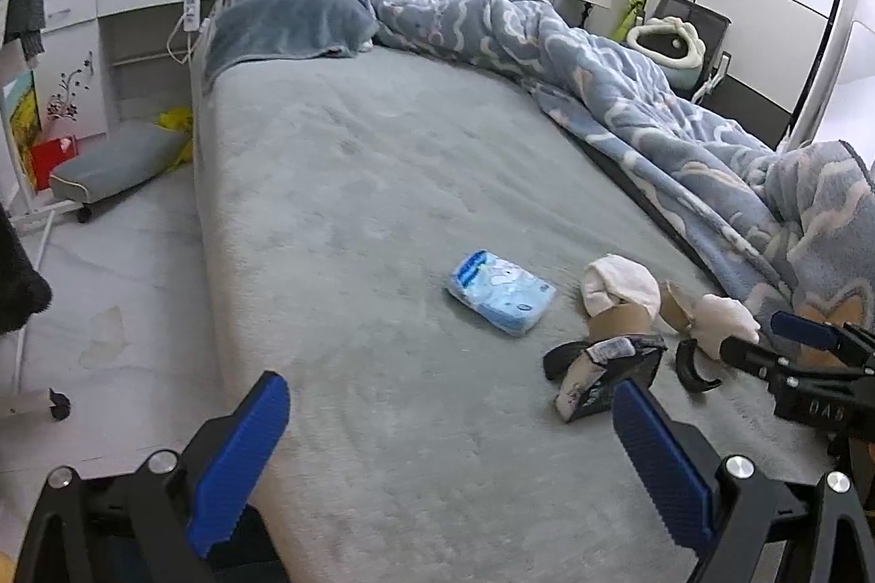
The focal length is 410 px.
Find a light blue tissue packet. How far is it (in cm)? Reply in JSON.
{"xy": [491, 285], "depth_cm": 31.5}
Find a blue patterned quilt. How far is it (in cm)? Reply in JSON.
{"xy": [793, 231], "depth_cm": 36.6}
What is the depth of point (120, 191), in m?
0.92
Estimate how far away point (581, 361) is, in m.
0.23
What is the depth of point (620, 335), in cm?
25.8
